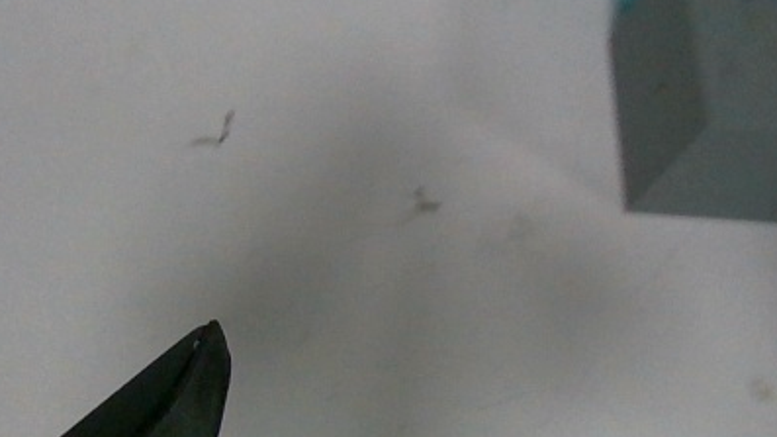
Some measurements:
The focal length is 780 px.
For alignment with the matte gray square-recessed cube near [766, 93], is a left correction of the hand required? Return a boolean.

False

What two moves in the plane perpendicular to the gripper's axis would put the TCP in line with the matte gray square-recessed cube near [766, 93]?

Right: 10.1 cm, then down: 4.7 cm.

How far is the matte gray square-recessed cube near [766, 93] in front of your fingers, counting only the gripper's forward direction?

17.8 cm.

